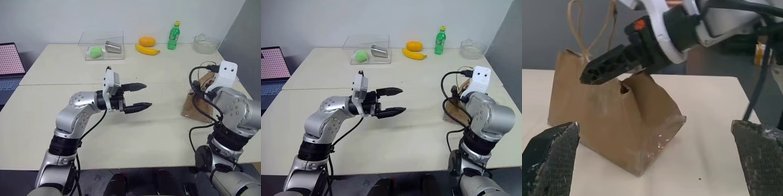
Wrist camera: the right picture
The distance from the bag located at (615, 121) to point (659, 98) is 64 millimeters.
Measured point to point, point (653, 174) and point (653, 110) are 86 millimeters apart.
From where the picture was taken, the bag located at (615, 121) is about 323 millimeters away.
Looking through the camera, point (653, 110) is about 323 millimeters away.
